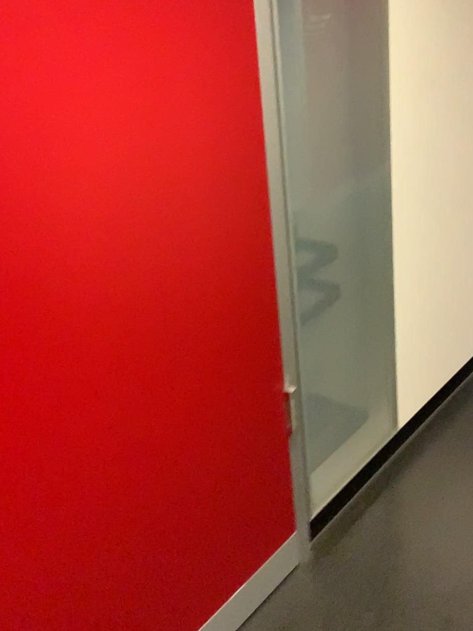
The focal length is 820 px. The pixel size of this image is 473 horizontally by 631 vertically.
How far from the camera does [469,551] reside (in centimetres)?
209

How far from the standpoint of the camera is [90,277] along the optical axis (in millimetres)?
1366

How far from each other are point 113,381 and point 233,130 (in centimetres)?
54

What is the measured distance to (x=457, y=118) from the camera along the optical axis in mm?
2395

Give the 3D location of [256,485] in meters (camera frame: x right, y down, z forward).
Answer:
(0.05, 0.39, 1.92)

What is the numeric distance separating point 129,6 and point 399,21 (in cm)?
95

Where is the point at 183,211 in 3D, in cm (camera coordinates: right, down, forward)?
(-10, -19, 152)

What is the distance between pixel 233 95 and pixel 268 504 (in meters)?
0.97

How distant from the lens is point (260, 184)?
170cm

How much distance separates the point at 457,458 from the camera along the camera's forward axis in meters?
2.45

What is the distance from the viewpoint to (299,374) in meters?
1.97

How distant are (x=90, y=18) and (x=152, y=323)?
1.79 ft

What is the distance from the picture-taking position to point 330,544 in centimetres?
217

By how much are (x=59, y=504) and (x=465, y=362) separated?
5.86ft

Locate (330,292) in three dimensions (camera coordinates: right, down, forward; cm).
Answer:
(23, -6, 203)

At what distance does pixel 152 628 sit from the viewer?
1.71 m

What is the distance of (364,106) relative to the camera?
2008 millimetres

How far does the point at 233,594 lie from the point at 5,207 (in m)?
1.12
